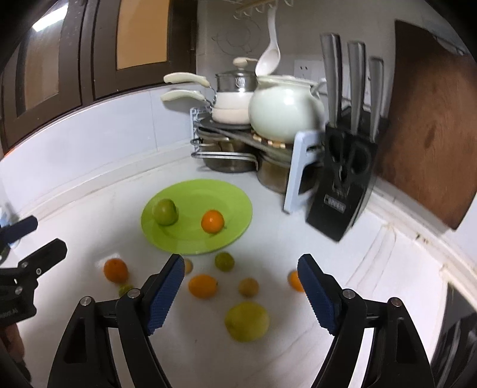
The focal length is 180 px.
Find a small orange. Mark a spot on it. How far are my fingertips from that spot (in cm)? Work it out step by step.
Where the fingertips would meet: at (242, 256), depth ≈ 12.9 cm
Small orange: at (212, 221), depth ≈ 30.2 cm
Ahead = object depth - fingertip depth = 30.2 - 12.9 = 17.3 cm
Right of the fingertips ≈ -4.9 cm
Down from the fingertips ≈ -1.0 cm
Distance = sqrt(ahead^2 + right^2 + down^2) = sqrt(17.3^2 + (-4.9)^2 + (-1.0)^2) = 18.0 cm
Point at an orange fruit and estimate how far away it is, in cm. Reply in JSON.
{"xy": [202, 286], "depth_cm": 21.8}
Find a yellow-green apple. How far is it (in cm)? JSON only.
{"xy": [246, 321], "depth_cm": 16.7}
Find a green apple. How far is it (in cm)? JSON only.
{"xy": [165, 211], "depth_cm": 30.9}
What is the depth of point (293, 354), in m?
0.163
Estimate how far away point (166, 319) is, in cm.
19.6
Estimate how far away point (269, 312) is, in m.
0.213
